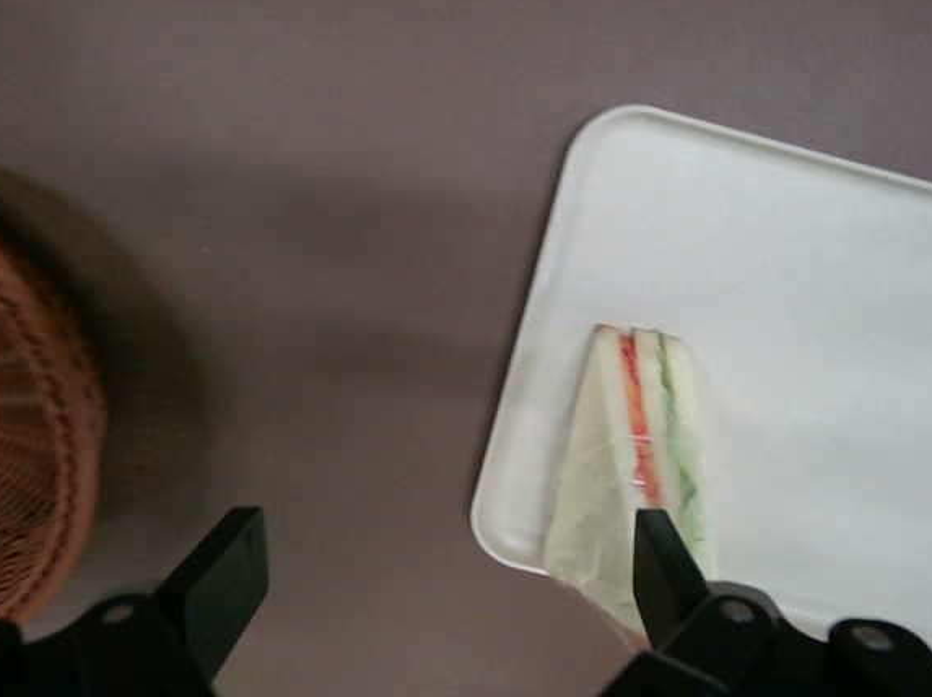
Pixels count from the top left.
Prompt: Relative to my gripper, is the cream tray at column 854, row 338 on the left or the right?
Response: Should be right.

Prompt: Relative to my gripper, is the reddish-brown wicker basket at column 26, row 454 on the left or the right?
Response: Should be left.

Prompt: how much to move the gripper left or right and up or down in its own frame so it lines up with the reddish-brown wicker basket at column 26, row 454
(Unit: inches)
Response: Move the gripper 10.2 in left and 2.3 in down.

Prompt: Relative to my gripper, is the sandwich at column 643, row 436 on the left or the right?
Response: Should be right.

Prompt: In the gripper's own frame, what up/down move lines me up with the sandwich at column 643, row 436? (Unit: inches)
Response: The TCP, moving up or down in the gripper frame to center on the sandwich at column 643, row 436, needs to go 1.3 in down.

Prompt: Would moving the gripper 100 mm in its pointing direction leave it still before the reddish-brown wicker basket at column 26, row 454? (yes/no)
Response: yes

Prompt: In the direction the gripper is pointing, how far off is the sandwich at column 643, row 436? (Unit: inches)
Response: The sandwich at column 643, row 436 is 5.7 in ahead.

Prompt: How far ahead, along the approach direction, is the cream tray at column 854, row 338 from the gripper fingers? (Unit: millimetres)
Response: Close to 175 mm.

